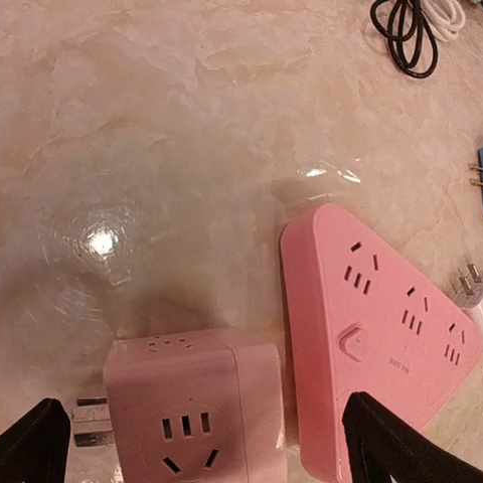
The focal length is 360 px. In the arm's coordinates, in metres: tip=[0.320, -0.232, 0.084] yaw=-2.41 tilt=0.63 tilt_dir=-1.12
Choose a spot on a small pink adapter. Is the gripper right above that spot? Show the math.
Small pink adapter: pixel (195, 396)
Where the gripper would land: (196, 405)
Gap right in the image ~ 0.000 m
Gap up in the image ~ 0.003 m
Image right, in the arm's axes = (cos(yaw), sin(yaw)) = (cos(-2.41), sin(-2.41)) = (-0.744, -0.668)
Image up, in the arm's axes = (-sin(yaw), cos(yaw)) = (0.668, -0.744)
Move = gap right * image right + gap up * image up = 0.000 * (-0.744, -0.668) + 0.003 * (0.668, -0.744) = (0.002, -0.002) m
New position = tip + move = (0.320, -0.232) + (0.002, -0.002) = (0.322, -0.234) m
Distance to move = sqrt(0.002**2 + (-0.002)**2) = 0.003 m
Lined up (within 0.02 m)? 0.003 < 0.02, so yes
